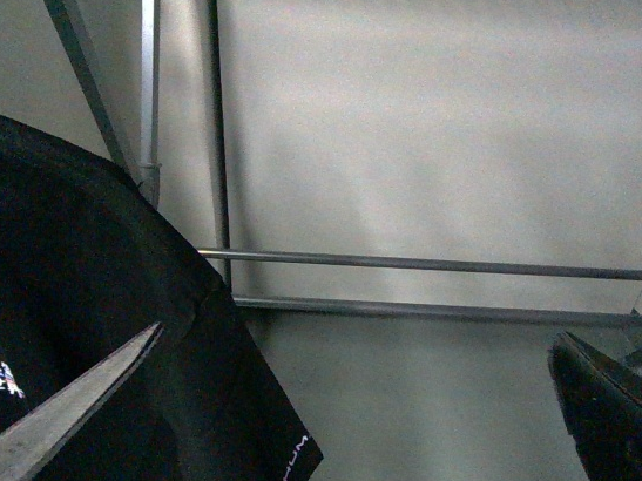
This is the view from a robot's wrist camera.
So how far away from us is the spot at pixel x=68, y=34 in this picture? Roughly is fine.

64 cm

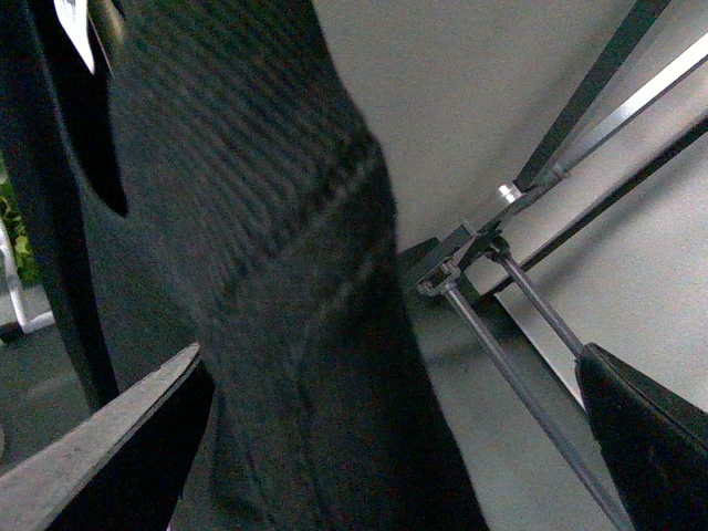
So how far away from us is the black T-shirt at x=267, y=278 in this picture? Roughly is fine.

6 cm

